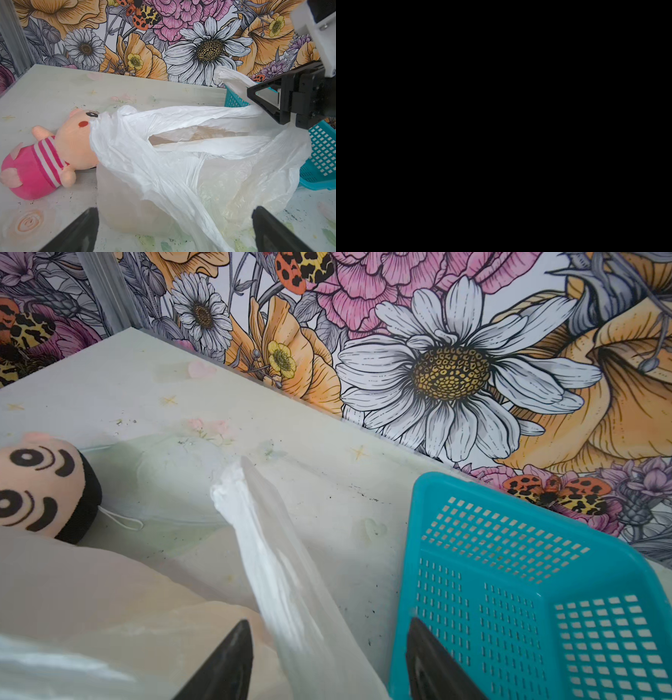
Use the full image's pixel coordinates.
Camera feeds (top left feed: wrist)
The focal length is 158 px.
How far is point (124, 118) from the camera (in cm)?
17.7
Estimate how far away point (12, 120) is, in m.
0.369
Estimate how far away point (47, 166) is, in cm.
24.8
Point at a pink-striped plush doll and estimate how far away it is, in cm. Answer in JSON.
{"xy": [37, 162], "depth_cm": 24.5}
